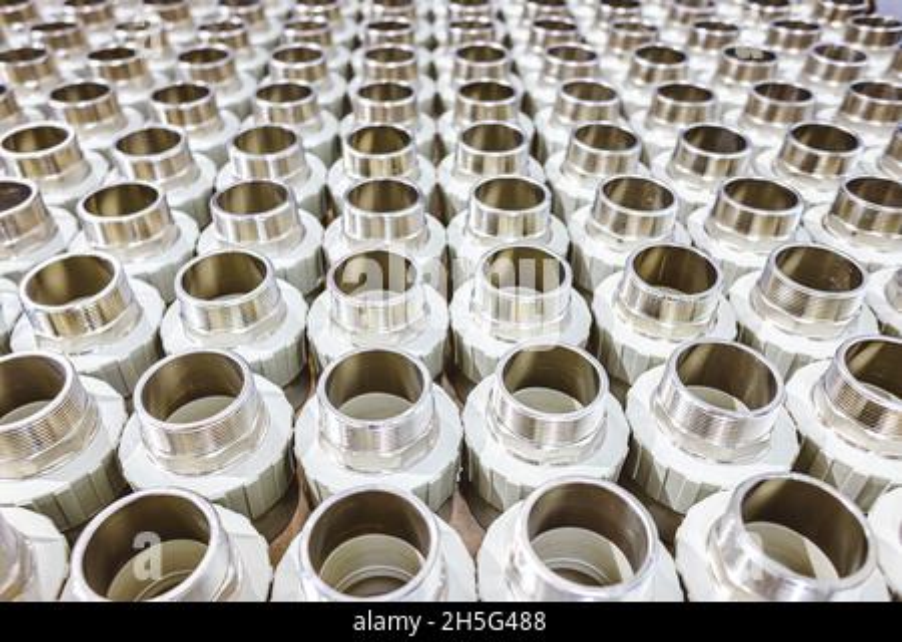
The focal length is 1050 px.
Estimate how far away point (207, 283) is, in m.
0.578
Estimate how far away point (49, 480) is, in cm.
47.0
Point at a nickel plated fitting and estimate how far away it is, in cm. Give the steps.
Pixel: (778, 544)
Opposite edges: (678, 540), (874, 550)
Span in pixels = √((874 − 678)² + (550 − 540)²) = 196 px
Physical span ≈ 8.3 cm
Depth = focal length × physical span ÷ span in pixels = 1050 × 8.3 ÷ 196 = 44.5 cm
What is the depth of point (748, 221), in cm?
60.1
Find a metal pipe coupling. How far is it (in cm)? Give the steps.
Pixel: (169, 552)
Opposite edges: (73, 552), (267, 552)
Span in pixels = 267 − 73 = 194 px
Physical span ≈ 8.1 cm
Depth = focal length × physical span ÷ span in pixels = 1050 × 8.1 ÷ 194 = 43.8 cm
